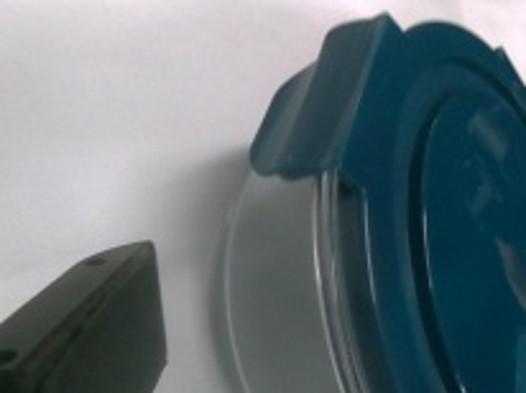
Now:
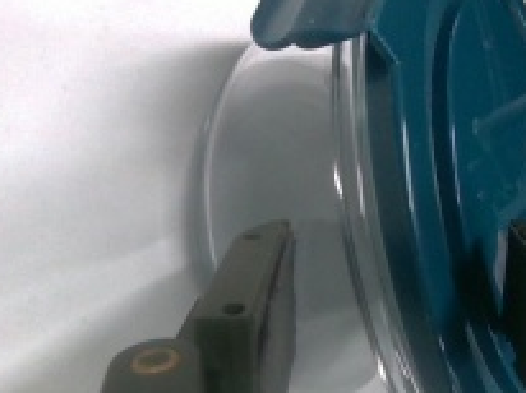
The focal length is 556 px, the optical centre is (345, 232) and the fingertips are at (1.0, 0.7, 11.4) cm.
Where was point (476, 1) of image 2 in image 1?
[461, 98]
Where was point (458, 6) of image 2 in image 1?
[438, 107]
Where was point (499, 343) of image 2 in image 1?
out of view
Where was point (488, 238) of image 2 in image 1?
[469, 321]
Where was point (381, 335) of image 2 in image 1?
out of view
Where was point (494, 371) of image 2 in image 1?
out of view
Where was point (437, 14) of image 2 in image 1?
[415, 123]
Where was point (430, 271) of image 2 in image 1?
[403, 368]
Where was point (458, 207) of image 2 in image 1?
[430, 294]
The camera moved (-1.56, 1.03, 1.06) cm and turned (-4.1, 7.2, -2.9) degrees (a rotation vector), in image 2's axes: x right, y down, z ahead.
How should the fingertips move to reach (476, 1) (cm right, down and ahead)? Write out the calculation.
Match in image 1: (461, 98)
Lens distortion: small
Corrected for the turn = (461, 98) rotated by (4.1, -7.2, 2.9) degrees = (399, 62)
Disparity in x = 399 − 476 = -77 px
Pixels from centre = 399 − 345 = 54 px
Depth = (focal length × move right − pixels from centre × move ahead) ÷ disparity = (556 × (-1.56) − 54 × 1.06) ÷ (-77) = (-867.36 − 57.24) ÷ (-77) = -924.6 ÷ (-77) = 12.0 cm
Right of the camera = (x − centre x) × depth ÷ focal length = (476 − 345) × 12.0 ÷ 556 = 2.8 cm
Down from the camera = (y − centre y) × depth ÷ focal length = (1 − 232) × 12.0 ÷ 556 = -5.0 cm
From the fingertips = (right, down, depth) − fingertips = (2.8, -5.0, 12.0) − (1.0, 0.7, 11.4) = (1.8, -5.7, 0.6) cm
If I closed now, would that point be between the fingertips? no
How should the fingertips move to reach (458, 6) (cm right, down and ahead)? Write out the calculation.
Match in image 1: (438, 107)
Lens distortion: small
Corrected for the turn = (438, 107) rotated by (4.1, -7.2, 2.9) degrees = (376, 70)
Disparity in x = 376 − 458 = -82 px
Pixels from centre = 376 − 345 = 31 px
Depth = (focal length × move right − pixels from centre × move ahead) ÷ disparity = (556 × (-1.56) − 31 × 1.06) ÷ (-82) = (-867.36 − 32.86) ÷ (-82) = -900.22 ÷ (-82) = 11.0 cm
Right of the camera = (x − centre x) × depth ÷ focal length = (458 − 345) × 11.0 ÷ 556 = 2.2 cm
Down from the camera = (y − centre y) × depth ÷ focal length = (6 − 232) × 11.0 ÷ 556 = -4.5 cm
From the fingertips = (right, down, depth) − fingertips = (2.2, -4.5, 11.0) − (1.0, 0.7, 11.4) = (1.2, -5.2, -0.4) cm
If I closed now, would that point be between the fingertips? no
